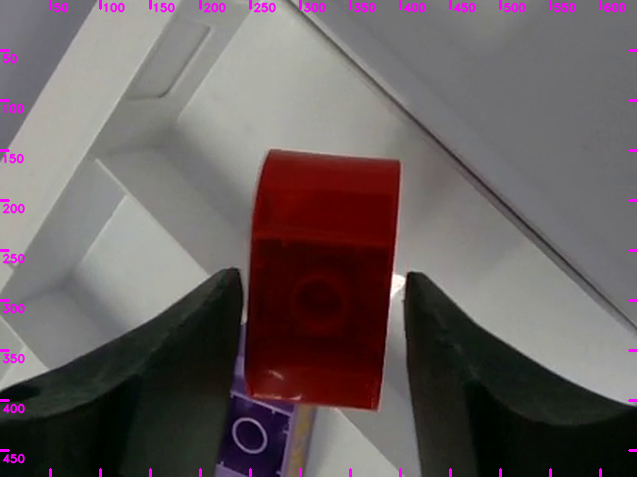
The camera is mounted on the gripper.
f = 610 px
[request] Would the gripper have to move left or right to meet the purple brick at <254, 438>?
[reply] Left.
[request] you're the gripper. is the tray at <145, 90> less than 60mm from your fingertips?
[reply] Nope.
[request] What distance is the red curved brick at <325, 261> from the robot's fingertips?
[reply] 20mm.
